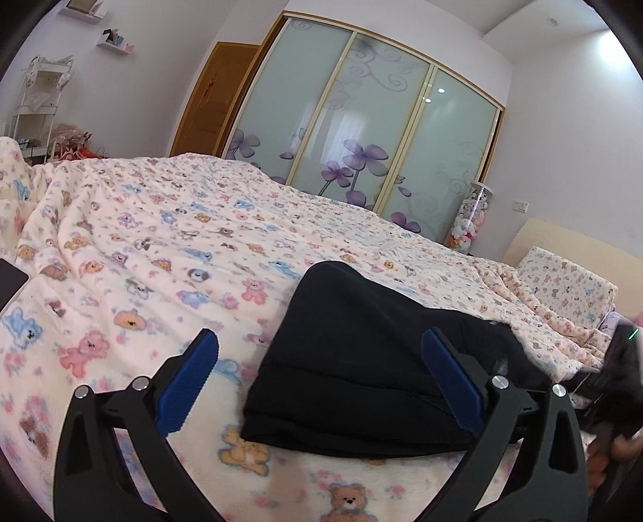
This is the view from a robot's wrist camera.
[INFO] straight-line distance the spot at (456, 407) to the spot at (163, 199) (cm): 54.7
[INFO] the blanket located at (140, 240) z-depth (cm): 27.5
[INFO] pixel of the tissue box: tissue box not visible
